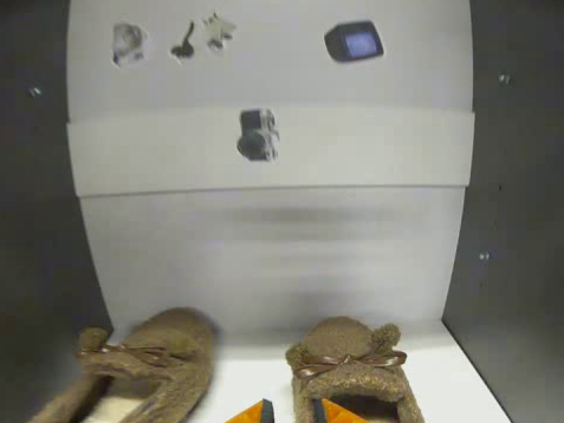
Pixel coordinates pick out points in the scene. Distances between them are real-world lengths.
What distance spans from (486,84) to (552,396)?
263mm

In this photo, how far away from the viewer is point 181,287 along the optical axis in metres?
0.343

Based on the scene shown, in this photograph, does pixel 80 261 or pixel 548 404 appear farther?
pixel 80 261

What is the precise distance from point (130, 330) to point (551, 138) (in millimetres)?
408

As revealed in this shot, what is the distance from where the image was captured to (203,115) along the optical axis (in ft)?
0.957

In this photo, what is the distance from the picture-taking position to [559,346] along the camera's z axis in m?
0.173

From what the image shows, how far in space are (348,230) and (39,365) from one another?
27.6cm

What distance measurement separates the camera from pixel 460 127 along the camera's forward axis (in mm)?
294

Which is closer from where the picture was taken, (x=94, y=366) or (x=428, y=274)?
(x=94, y=366)

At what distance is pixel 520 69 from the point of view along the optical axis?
21.3cm

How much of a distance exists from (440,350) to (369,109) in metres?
0.250

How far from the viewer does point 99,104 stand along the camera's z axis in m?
0.285

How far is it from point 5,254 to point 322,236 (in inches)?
9.68

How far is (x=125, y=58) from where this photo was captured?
27.5 centimetres

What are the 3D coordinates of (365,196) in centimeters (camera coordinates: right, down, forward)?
(6.9, -1.5, 31.4)

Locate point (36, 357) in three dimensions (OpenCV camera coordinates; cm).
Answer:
(-17.9, 11.5, 21.9)

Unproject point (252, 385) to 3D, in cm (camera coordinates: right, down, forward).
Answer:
(-2.5, 16.2, 28.6)

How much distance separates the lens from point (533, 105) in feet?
0.673

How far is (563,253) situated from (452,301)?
6.74 inches

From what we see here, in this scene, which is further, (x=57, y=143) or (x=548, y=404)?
(x=57, y=143)

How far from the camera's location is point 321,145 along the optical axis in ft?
0.985
